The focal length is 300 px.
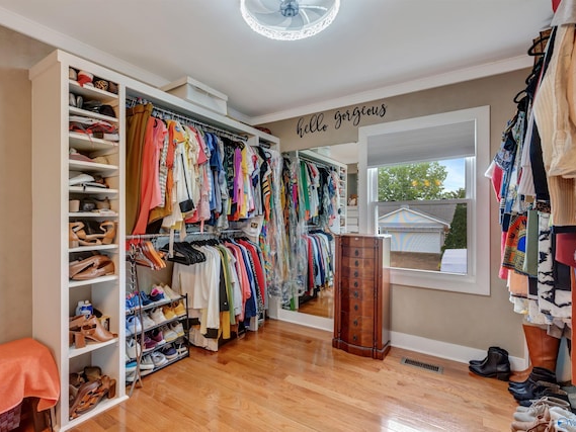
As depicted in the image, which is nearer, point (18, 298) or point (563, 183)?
point (563, 183)

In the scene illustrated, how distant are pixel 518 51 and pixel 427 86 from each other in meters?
0.62

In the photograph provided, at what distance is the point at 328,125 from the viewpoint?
323 centimetres

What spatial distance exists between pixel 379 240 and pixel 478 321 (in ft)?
3.37

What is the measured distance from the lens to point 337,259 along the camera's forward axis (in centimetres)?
280

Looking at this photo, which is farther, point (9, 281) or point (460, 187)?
point (460, 187)

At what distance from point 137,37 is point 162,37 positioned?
0.17m

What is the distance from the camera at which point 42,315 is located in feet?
5.77

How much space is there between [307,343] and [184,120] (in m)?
2.35

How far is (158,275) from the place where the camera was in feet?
8.61

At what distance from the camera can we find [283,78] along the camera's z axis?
8.66ft

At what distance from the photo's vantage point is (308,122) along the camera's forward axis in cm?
336

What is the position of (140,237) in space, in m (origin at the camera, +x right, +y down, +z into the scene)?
(-1.14, 0.16, 2.26)

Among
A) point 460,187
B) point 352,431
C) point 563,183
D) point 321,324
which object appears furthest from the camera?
point 321,324

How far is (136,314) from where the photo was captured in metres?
2.18

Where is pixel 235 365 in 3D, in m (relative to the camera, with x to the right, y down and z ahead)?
(-0.43, 1.21, 2.40)

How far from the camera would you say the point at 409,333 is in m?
2.81

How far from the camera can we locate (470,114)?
2544 millimetres

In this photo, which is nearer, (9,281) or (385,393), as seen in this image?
(9,281)

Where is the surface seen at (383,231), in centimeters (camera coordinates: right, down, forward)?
(93, 15, 300)

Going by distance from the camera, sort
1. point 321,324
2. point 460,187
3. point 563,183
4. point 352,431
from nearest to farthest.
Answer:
point 563,183
point 352,431
point 460,187
point 321,324

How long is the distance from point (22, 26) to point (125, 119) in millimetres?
774

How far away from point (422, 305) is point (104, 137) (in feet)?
9.37
